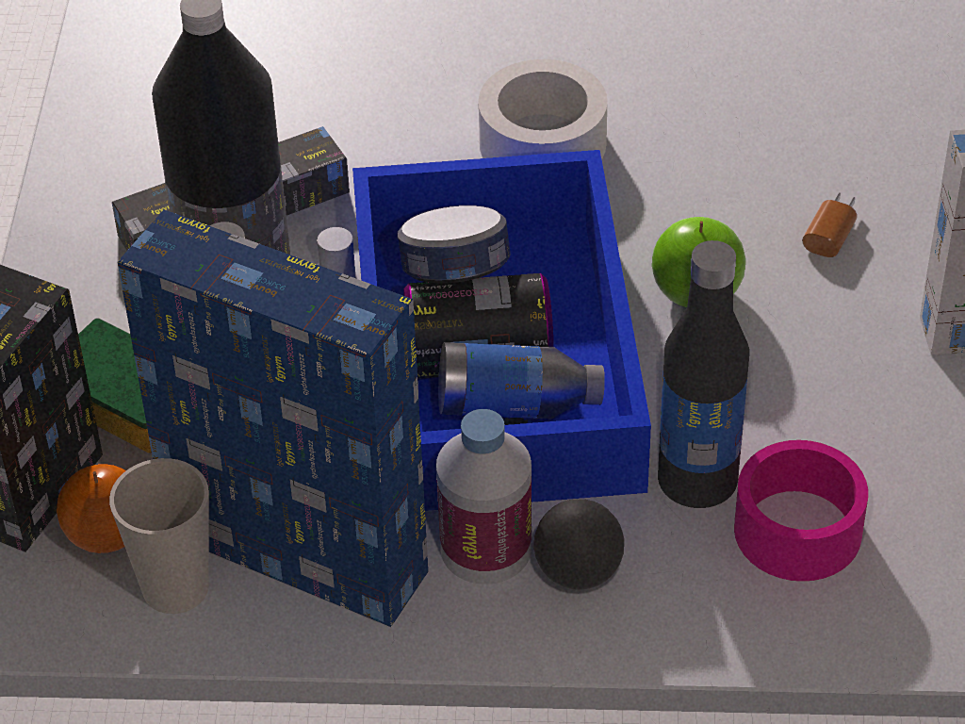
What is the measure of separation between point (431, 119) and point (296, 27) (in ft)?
0.58

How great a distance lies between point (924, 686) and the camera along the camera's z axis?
1.66 m

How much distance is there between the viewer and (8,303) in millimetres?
1681

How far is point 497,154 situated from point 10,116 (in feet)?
4.18

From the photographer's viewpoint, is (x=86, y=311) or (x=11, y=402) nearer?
(x=11, y=402)

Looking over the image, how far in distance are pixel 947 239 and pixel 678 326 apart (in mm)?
250

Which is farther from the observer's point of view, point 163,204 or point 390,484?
point 163,204

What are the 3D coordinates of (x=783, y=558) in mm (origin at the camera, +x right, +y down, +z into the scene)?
(215, 140, 1711)

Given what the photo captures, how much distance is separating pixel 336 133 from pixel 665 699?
2.093 ft

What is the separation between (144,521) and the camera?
170.8 centimetres

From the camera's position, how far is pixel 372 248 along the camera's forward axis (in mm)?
1862

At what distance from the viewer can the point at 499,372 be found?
177.2 cm

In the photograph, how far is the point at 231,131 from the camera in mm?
1729

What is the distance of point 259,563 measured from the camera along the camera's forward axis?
1.73 m

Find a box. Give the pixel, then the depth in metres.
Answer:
(285, 409), 1.584 metres

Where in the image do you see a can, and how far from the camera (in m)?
(453,244), 1.819 m

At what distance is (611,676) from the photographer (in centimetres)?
167.2

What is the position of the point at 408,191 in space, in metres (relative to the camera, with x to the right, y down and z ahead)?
(-0.060, -0.137, 1.935)
